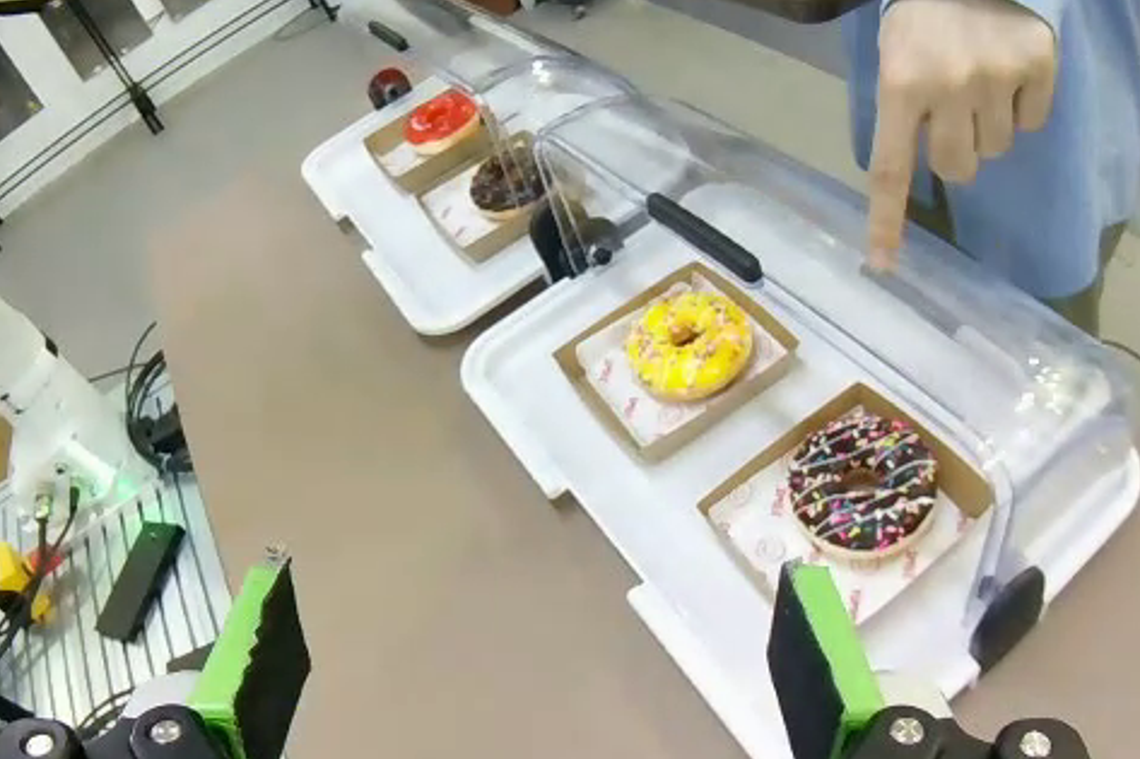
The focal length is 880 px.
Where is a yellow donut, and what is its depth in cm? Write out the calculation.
Pixel: (690, 343)
Endpoints: (647, 389), (734, 302)
Apparent size = √((734 − 647)² + (389 − 302)²) = 123 px
Real size ≈ 9.5 cm
Depth = focal length × real size ÷ apparent size = 880 × 9.5 ÷ 123 = 68.0 cm
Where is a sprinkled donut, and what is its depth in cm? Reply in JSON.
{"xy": [866, 471], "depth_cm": 51.0}
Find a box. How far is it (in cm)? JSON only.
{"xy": [678, 422], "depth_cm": 62.6}
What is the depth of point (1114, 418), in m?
0.375
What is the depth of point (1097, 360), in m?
0.374
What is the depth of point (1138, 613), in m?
0.405
